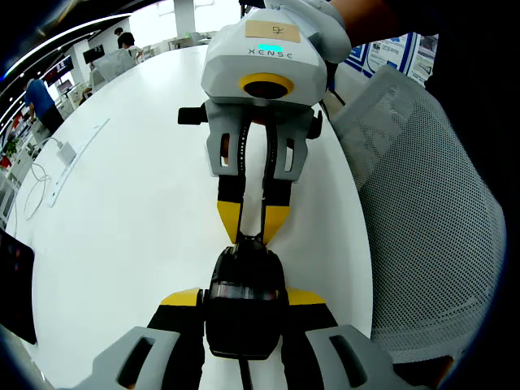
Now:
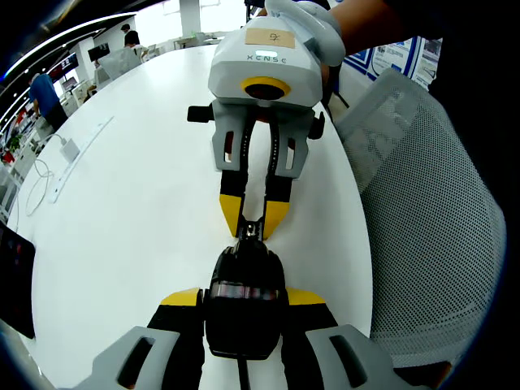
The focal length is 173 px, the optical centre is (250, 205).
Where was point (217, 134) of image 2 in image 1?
[212, 136]
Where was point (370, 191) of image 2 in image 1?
[368, 188]
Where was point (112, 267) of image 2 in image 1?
[111, 272]
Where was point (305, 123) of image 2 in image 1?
[304, 122]
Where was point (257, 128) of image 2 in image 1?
[252, 130]
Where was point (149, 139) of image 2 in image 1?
[145, 141]
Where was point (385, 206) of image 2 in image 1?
[383, 204]
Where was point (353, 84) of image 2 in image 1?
[348, 82]
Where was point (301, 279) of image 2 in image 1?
[300, 280]
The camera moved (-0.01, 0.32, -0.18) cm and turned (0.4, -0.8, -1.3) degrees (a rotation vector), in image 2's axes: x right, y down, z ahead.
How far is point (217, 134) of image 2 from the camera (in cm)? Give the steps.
Match in image 1: (212, 136)
Lens distortion: too large to triangulate
Estimated depth ≈ 14.0 cm
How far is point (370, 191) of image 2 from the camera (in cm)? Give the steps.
Match in image 1: (368, 188)
Lens distortion: too large to triangulate
Estimated depth ≈ 23.4 cm
